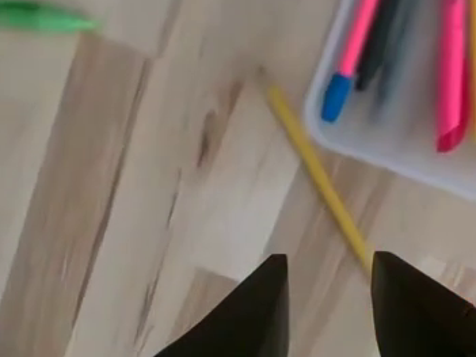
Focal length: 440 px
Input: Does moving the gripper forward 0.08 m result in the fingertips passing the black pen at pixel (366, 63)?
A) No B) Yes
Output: A)
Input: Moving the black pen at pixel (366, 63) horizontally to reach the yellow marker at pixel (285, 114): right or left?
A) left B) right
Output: A)
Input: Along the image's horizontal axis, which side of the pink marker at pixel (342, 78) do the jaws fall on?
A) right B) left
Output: B)
